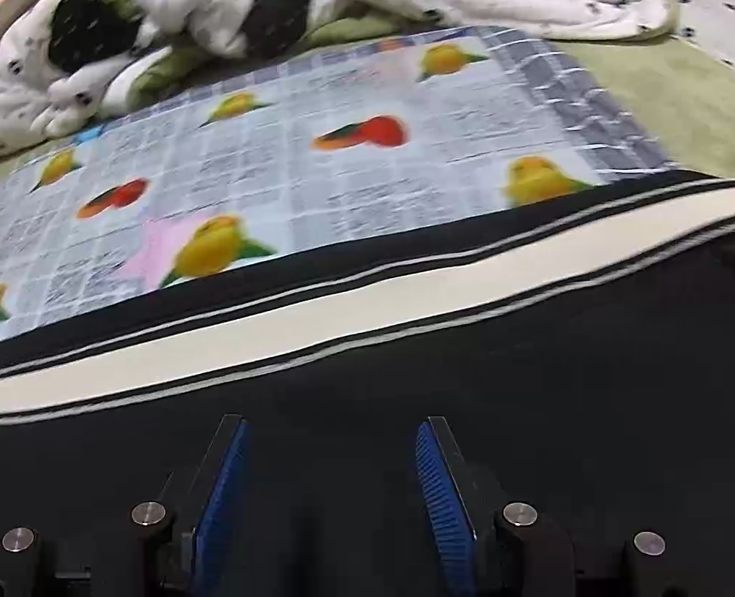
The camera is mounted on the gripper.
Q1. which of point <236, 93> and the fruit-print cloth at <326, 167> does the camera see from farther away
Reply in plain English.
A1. Depth comparison of point <236, 93> and the fruit-print cloth at <326, 167>: the farther is point <236, 93>.

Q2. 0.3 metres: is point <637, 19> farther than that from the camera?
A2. yes

